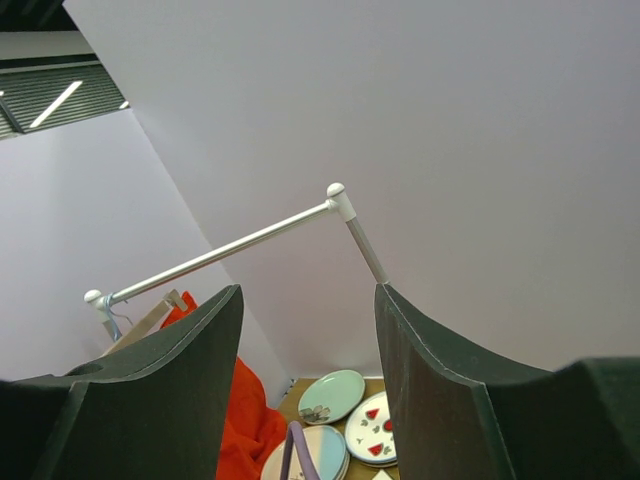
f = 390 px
Estimate the distance between the camera and point (x=321, y=360). Round it. 46 inches
Estimate the distance between the camera and point (x=283, y=225). Round it. 26 inches
Estimate the distance between the camera and point (x=411, y=94). Round it. 28 inches
